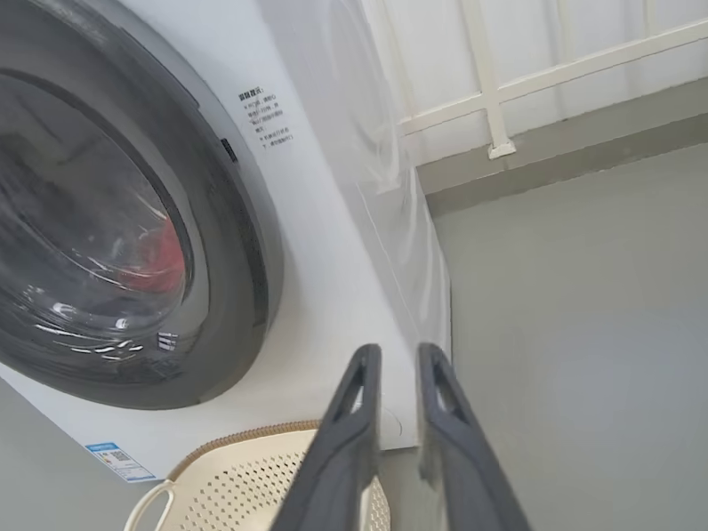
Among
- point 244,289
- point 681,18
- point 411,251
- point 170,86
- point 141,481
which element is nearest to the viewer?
point 170,86

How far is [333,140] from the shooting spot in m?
0.39

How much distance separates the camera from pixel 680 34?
0.89m

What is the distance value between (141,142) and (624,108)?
108.7cm

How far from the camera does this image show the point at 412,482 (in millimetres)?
527

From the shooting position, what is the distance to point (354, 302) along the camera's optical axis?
1.424ft

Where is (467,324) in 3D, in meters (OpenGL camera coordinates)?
(0.194, -0.100, -0.725)

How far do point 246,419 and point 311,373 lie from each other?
0.14 m

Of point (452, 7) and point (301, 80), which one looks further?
point (452, 7)

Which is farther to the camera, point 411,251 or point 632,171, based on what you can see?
point 632,171

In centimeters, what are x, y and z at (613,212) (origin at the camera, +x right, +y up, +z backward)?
(51.0, 10.6, -82.1)

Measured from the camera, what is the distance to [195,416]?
0.58 metres

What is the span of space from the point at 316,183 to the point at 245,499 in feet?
1.46

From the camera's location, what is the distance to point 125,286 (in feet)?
1.72

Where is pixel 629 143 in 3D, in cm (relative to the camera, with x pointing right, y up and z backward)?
(60.0, 26.7, -91.0)

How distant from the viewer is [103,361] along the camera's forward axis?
0.51 m

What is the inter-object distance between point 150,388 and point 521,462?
0.44m

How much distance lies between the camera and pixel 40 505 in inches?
31.46

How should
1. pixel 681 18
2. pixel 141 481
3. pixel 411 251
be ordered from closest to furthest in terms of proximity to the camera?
pixel 411 251 < pixel 141 481 < pixel 681 18

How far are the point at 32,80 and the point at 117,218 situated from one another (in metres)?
0.15

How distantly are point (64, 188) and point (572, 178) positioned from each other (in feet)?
3.19

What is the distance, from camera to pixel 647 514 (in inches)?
15.33

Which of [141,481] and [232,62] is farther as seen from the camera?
[141,481]
